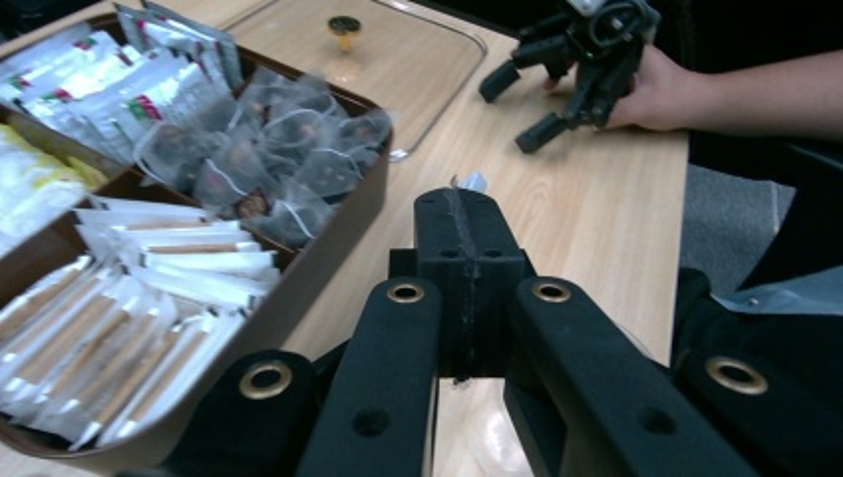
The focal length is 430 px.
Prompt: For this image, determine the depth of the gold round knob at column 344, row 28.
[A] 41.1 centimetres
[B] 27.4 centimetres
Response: A

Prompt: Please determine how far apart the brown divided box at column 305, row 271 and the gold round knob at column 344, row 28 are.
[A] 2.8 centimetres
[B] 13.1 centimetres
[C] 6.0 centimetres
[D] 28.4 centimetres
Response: D

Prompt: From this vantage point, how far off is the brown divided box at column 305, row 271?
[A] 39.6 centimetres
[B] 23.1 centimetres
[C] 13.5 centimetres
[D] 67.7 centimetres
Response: B

